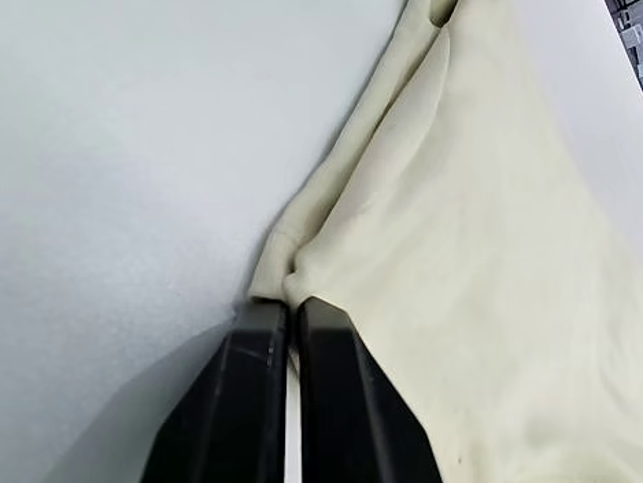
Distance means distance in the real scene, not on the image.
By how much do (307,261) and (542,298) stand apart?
148mm

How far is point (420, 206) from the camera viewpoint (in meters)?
0.136

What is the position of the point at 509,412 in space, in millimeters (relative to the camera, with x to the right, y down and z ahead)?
(69, 63, 153)

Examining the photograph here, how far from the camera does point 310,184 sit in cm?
11.4

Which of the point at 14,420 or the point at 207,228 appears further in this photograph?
the point at 207,228

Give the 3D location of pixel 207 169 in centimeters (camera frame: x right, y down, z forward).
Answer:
(-2.7, -1.7, 9.7)

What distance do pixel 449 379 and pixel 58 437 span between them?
0.356 feet

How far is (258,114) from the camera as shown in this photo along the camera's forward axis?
113 mm

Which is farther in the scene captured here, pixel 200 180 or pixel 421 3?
pixel 421 3

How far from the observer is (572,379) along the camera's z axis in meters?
0.203

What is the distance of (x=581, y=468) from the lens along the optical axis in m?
0.186

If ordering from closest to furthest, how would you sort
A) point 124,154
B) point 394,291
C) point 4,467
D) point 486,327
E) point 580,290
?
point 4,467 → point 124,154 → point 394,291 → point 486,327 → point 580,290

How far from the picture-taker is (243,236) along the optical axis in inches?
3.89

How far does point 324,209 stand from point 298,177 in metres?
0.011

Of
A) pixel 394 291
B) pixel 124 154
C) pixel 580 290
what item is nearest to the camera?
pixel 124 154

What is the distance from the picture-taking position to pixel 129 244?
0.265ft

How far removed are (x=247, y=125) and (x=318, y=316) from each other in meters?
0.055

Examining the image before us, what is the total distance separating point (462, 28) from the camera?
183 mm

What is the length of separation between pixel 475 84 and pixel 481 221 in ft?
0.197

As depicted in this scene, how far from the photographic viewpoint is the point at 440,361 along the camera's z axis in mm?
130

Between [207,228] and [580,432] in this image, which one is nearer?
[207,228]

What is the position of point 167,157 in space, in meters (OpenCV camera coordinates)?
(-0.034, -0.018, 0.091)

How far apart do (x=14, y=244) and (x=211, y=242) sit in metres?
0.037
